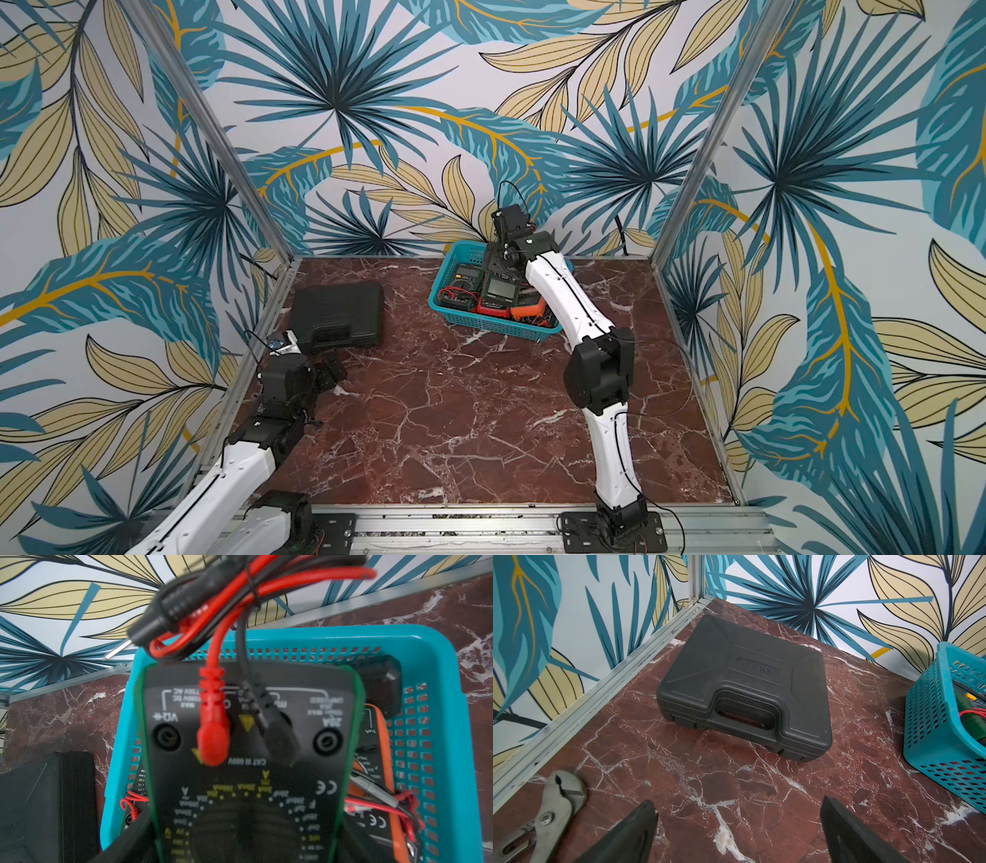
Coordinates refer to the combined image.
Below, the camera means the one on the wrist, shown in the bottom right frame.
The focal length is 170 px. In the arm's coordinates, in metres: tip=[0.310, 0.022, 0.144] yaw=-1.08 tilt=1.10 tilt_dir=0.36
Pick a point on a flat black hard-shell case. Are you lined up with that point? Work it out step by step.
Flat black hard-shell case: pixel (744, 687)
Going straight down, the gripper lands at: (711, 823)
Offset right in the image ≈ 0.024 m
Offset up in the image ≈ 0.142 m
Image right, in the arm's axes = (cos(yaw), sin(yaw)) = (cos(-1.08), sin(-1.08)) = (0.471, -0.882)
Image up, in the arm's axes = (-sin(yaw), cos(yaw)) = (0.882, 0.471)
Move = offset right · image right + offset up · image up = 0.024 · (0.471, -0.882) + 0.142 · (0.882, 0.471) = (0.137, 0.046) m
Goal = tip + move = (0.310, 0.022) + (0.137, 0.046) = (0.447, 0.068) m
Distance to move = √(0.137² + 0.046²) = 0.145 m
Lined up (within 0.02 m)? 0.145 ≥ 0.02, so no
